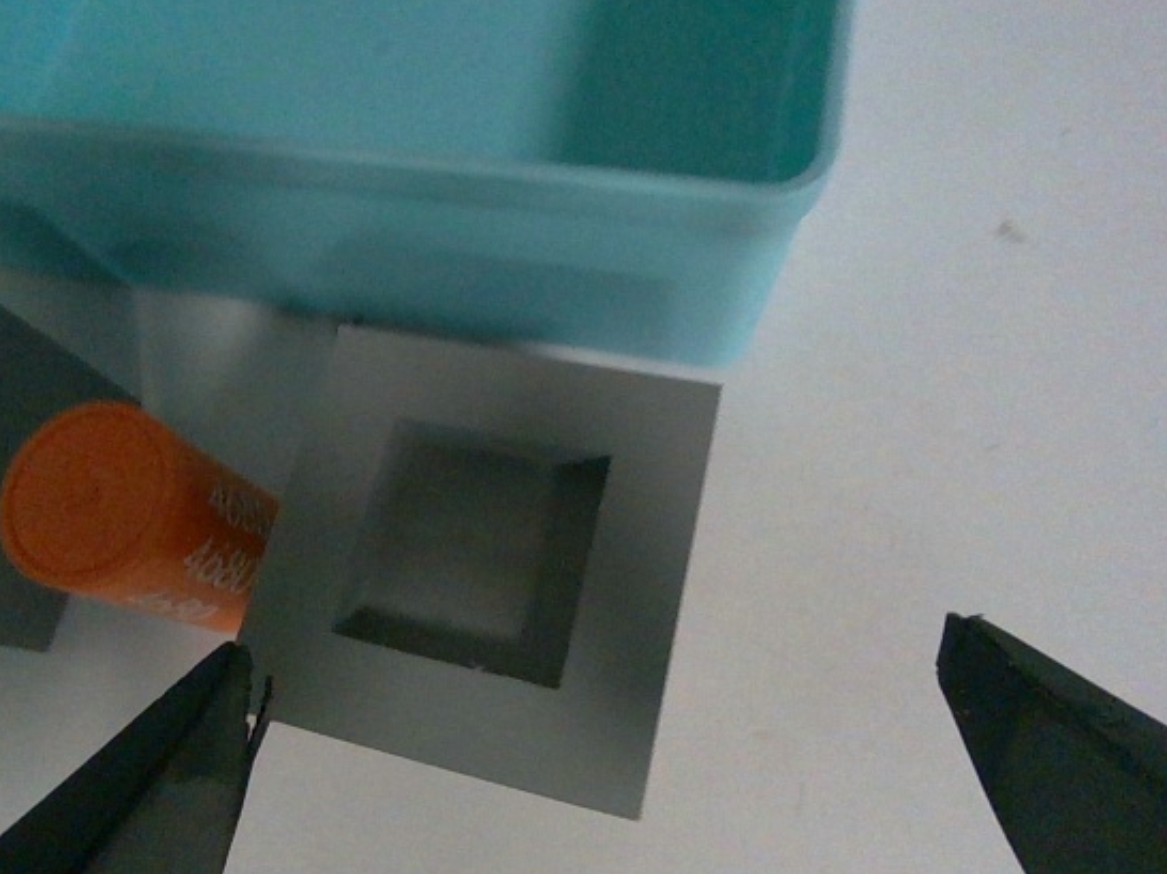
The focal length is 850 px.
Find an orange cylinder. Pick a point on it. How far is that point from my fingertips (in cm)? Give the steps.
Where the fingertips would meet: at (559, 650), depth ≈ 10.0 cm
Orange cylinder: at (118, 513), depth ≈ 19.7 cm
Ahead = object depth − fingertip depth = 19.7 − 10.0 = 9.7 cm
Right of the fingertips ≈ -9.5 cm
Down from the fingertips ≈ -1.0 cm
Distance = √(ahead² + right² + down²) = √(9.7² + (-9.5)² + (-1.0)²) = 13.6 cm
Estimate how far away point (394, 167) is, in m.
0.195
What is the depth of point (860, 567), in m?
0.246
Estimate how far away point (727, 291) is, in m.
0.217
